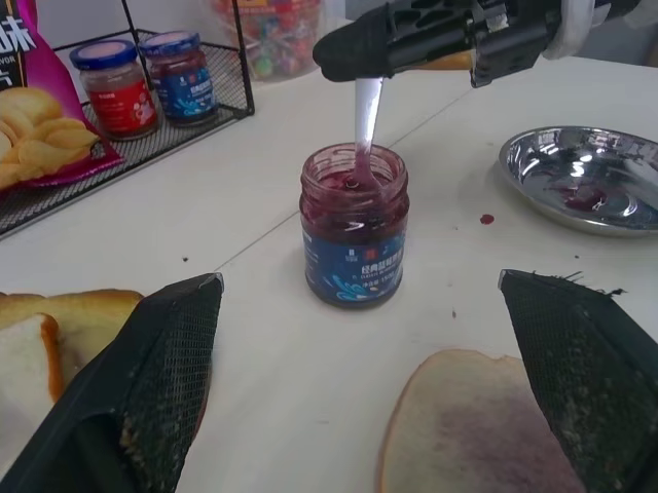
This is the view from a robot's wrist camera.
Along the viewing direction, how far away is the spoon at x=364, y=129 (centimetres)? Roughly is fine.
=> 21
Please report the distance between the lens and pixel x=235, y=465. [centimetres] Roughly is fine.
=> 18
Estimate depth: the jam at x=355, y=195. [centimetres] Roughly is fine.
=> 19
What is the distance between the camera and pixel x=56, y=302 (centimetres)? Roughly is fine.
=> 23
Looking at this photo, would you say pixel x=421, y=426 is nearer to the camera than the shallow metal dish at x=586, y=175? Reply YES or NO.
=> YES
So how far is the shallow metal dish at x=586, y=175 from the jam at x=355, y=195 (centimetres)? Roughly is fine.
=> 23
